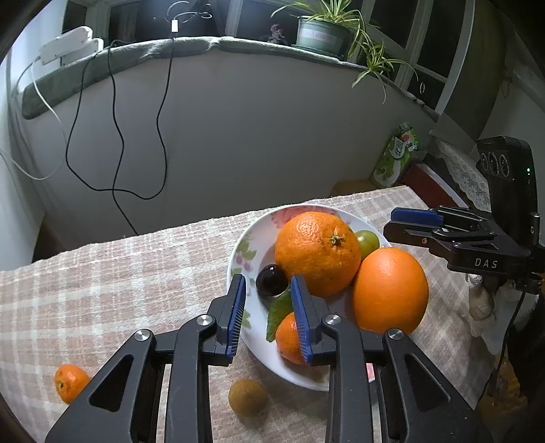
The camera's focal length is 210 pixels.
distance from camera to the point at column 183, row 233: 0.210 m
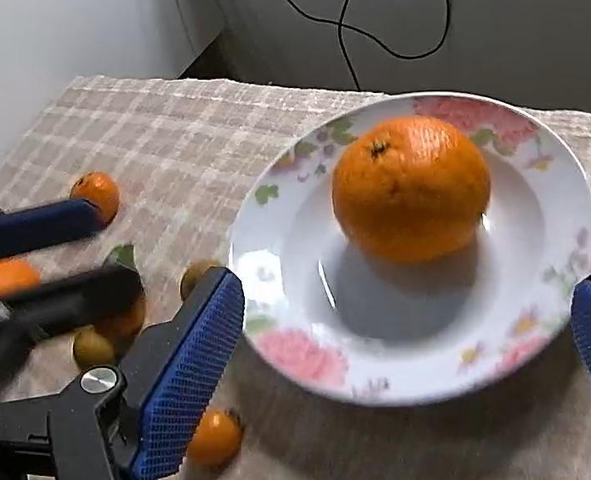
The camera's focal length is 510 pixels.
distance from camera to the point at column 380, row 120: 0.287 m
